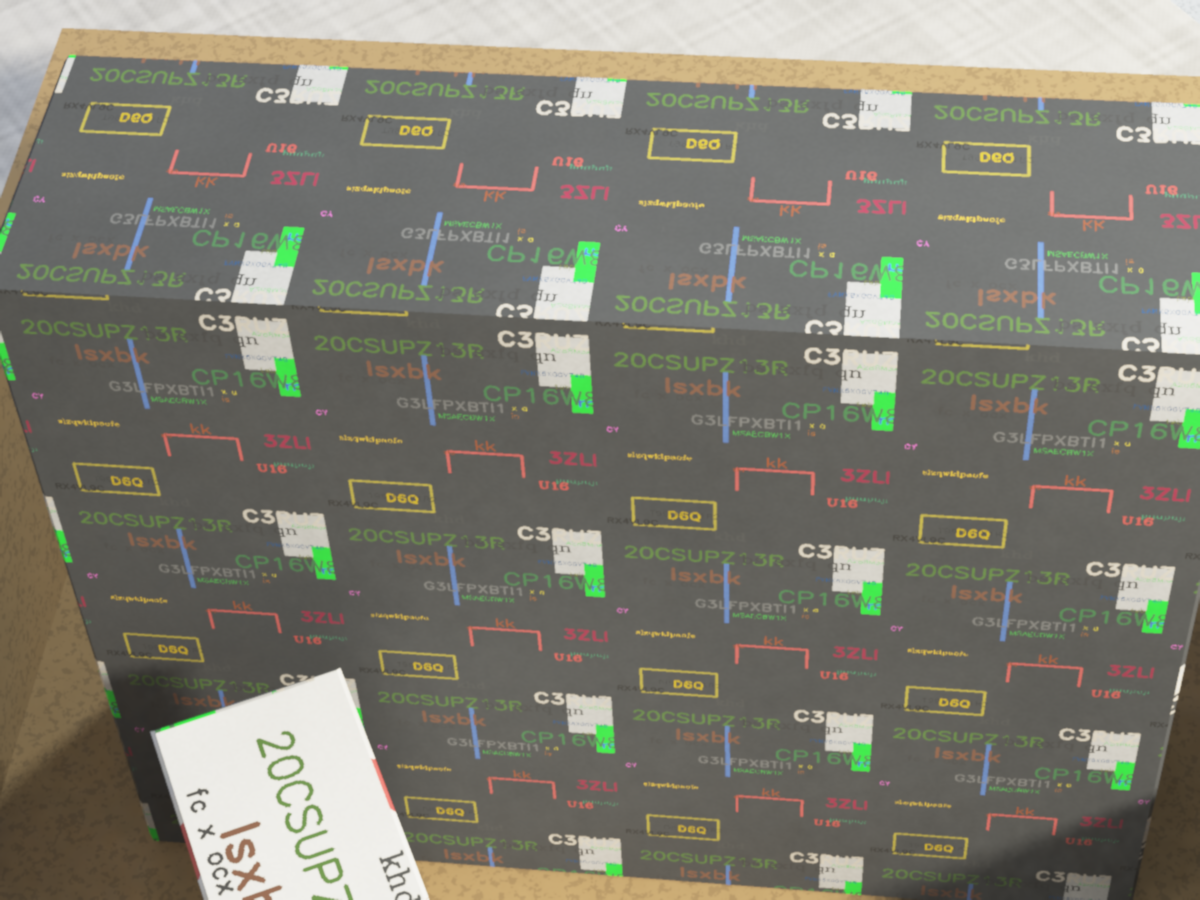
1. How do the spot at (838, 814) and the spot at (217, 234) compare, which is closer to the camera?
The spot at (217, 234)
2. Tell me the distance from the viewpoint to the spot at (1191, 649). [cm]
57.4 centimetres
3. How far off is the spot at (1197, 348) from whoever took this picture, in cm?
40.5 centimetres
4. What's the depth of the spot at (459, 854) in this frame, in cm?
54.2 centimetres
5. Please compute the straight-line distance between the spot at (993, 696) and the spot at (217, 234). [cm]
16.7 centimetres
